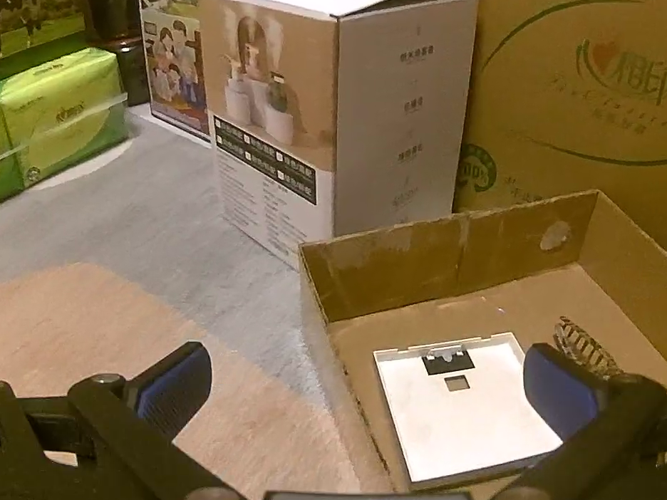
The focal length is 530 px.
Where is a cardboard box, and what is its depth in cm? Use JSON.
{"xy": [337, 75], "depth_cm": 25.9}
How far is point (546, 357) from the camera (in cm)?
12.4
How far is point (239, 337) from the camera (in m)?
0.308
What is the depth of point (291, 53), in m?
0.270
